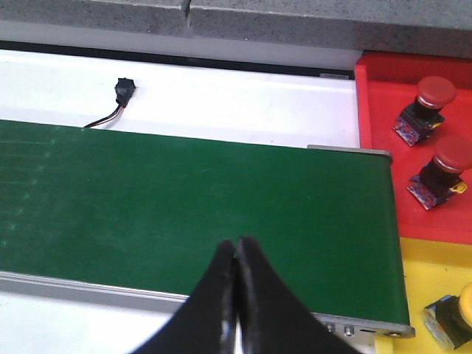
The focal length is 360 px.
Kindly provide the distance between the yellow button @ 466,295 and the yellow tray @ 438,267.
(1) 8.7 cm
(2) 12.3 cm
1
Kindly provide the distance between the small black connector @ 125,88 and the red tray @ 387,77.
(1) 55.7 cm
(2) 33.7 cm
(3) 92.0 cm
2
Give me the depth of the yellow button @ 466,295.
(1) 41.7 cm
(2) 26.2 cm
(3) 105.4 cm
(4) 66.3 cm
2
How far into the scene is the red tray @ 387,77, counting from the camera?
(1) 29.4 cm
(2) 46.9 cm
2
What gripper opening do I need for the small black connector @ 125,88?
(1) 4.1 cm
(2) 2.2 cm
2
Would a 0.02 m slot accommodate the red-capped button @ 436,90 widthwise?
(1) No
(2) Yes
1
